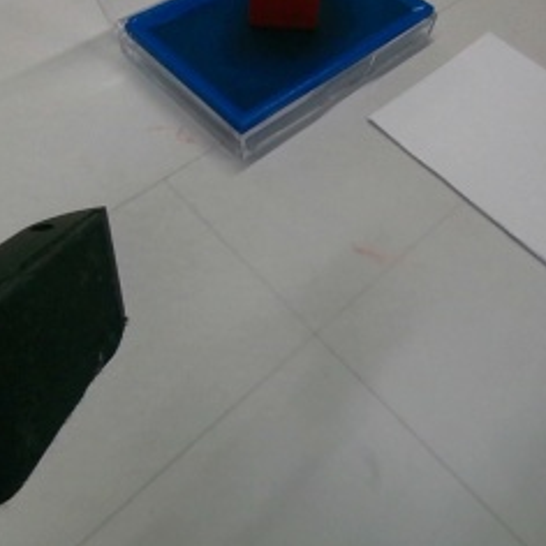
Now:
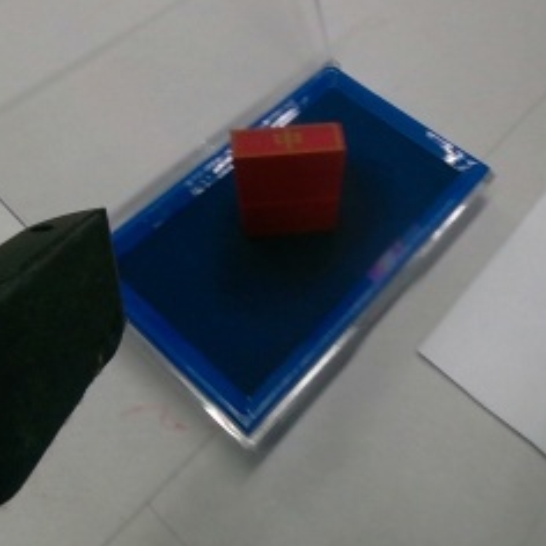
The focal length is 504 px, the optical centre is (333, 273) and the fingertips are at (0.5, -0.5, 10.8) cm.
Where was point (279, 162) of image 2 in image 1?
out of view
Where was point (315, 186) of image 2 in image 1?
out of view
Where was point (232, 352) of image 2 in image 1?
[233, 86]
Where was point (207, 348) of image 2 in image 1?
[215, 81]
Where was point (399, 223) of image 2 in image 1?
[364, 32]
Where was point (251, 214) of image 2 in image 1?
[256, 0]
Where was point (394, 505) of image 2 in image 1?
[342, 200]
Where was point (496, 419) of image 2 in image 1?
[419, 163]
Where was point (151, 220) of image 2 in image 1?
[182, 5]
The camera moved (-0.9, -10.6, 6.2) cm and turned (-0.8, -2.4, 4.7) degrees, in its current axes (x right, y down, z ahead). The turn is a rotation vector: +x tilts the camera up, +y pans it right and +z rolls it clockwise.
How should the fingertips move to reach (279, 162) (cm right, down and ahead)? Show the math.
Same point in image 1: out of view, so can't triangulate
Depth by eye ≈ 15.0 cm
Right of the camera = (x − centre x) × depth / focal length = (279 − 333) × 15.0 / 504 = -1.6 cm
Down from the camera = (y − centre y) × depth / focal length = (162 − 273) × 15.0 / 504 = -3.3 cm
Offset = (right, down, depth) − fingertips = (-1.6, -3.3, 15.0) − (0.5, -0.5, 10.8) = (-2.1, -2.8, 4.2) cm
Would closing now pinch that exact spot? no
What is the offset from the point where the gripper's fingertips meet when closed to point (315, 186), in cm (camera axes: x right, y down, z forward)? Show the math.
Same point in image 1: out of view, so can't triangulate
Depth by eye ≈ 16.0 cm
Right of the camera = (x − centre x) × depth / focal length = (315 − 333) × 16.0 / 504 = -0.6 cm
Down from the camera = (y − centre y) × depth / focal length = (186 − 273) × 16.0 / 504 = -2.8 cm
Offset = (right, down, depth) − fingertips = (-0.6, -2.8, 16.0) − (0.5, -0.5, 10.8) = (-1.1, -2.3, 5.2) cm
Would closing now pinch that exact spot? no
